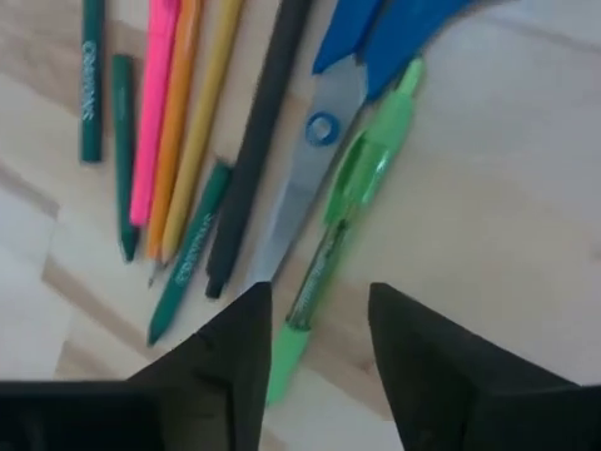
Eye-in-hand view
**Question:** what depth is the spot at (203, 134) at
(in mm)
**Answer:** About 157 millimeters

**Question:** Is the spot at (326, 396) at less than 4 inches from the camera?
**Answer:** No

